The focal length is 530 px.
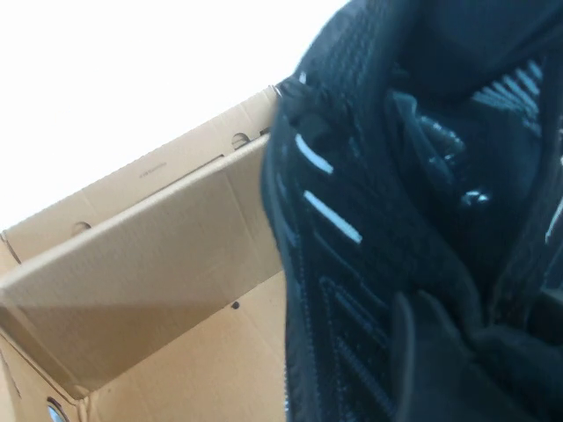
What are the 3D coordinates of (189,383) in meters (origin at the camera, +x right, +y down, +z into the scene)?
(-0.067, 0.122, 0.405)

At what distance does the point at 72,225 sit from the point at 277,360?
257mm

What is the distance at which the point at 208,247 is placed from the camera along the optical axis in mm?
402

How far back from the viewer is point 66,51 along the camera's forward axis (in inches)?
18.23

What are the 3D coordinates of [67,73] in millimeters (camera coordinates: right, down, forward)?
(-186, -132, 473)

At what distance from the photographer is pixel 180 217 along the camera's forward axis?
376 mm

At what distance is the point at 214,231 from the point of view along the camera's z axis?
15.64 inches

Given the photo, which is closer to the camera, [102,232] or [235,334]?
[102,232]

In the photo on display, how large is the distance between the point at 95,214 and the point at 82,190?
30mm

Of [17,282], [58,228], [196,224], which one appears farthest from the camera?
[58,228]

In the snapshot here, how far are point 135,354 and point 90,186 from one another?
0.654ft

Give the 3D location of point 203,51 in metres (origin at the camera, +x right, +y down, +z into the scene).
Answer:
(-0.073, -0.168, 0.525)

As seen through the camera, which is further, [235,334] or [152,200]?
[235,334]

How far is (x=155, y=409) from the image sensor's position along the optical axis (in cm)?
39.8

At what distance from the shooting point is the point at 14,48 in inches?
17.39

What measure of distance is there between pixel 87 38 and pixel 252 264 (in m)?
0.244

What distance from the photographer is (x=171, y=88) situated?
1.736 feet

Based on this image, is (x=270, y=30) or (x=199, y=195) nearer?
(x=199, y=195)

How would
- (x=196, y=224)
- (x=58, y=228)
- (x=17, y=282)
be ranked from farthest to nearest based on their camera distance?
(x=58, y=228), (x=196, y=224), (x=17, y=282)

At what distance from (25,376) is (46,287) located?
0.059 metres

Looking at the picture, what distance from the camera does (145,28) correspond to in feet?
1.594

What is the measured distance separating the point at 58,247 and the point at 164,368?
13.1cm

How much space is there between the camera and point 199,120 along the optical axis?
56.2 centimetres
